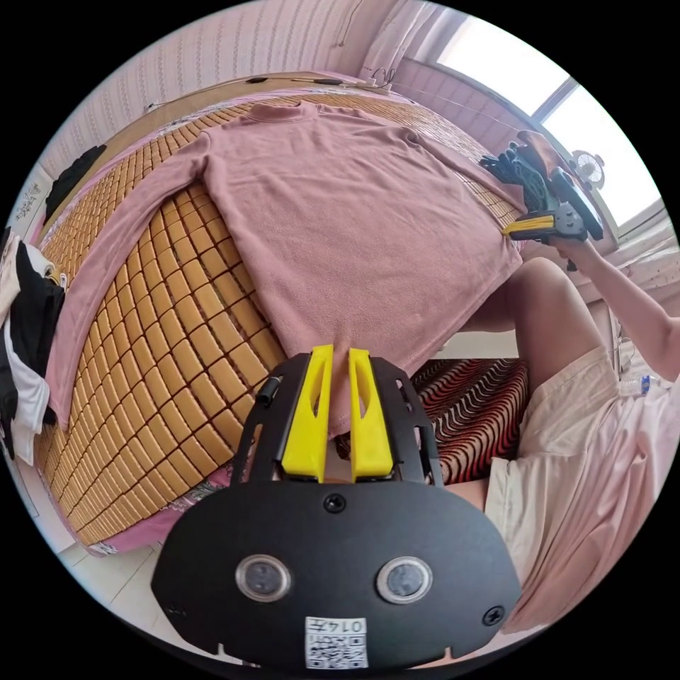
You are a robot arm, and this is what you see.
Q: Of pixel <183, 389> and pixel <476, 435>, is the latter farther from the camera?
A: yep
Q: Say whether pixel <295, 345> sits closer to the lens than pixel <477, 426> does.
A: yep
Q: Estimate the camera's range to pixel <196, 219>. Use centimeters.
A: Somewhere near 17.5 cm.
